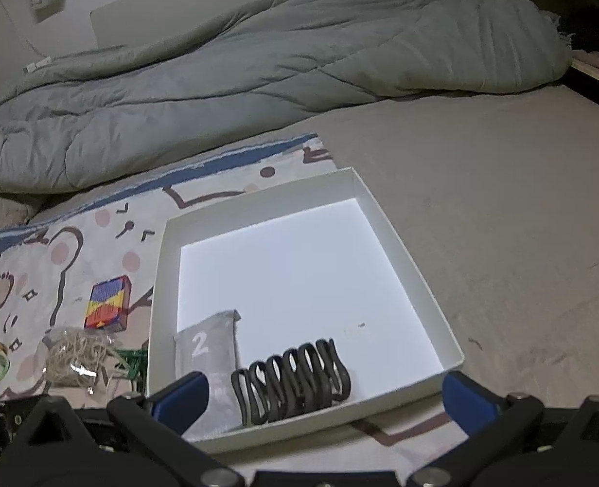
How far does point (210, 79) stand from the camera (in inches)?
29.01

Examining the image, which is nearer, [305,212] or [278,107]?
[305,212]

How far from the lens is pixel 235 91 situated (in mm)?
738

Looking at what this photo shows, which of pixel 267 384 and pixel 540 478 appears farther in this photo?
pixel 267 384

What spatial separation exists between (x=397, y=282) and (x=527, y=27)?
92.9 cm

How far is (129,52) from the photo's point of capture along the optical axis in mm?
855

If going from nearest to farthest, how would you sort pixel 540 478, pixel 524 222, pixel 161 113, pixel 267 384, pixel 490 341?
pixel 540 478, pixel 267 384, pixel 490 341, pixel 524 222, pixel 161 113

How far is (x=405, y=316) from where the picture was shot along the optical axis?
35.4 cm

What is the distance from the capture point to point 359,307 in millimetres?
373

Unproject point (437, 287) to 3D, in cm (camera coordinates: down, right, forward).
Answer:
(4.9, 16.0, 39.7)

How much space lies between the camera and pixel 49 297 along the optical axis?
0.48 m

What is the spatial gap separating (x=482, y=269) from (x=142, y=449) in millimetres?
427

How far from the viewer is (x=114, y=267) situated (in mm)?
502

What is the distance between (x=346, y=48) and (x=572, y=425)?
33.58 inches

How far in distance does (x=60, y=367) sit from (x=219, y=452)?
232mm

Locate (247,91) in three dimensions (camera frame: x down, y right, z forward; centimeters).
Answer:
(-33.4, -11.7, 74.2)

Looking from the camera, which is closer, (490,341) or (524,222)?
(490,341)

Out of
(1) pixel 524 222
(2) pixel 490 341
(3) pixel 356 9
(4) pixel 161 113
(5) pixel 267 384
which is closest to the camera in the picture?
(5) pixel 267 384

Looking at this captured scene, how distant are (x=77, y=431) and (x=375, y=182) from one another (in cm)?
55.1

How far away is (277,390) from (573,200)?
0.55m

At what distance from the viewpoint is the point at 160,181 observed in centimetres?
63.4

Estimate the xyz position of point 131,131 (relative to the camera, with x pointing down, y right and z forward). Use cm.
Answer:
(-25.5, -37.3, 71.6)

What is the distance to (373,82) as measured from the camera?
766 millimetres
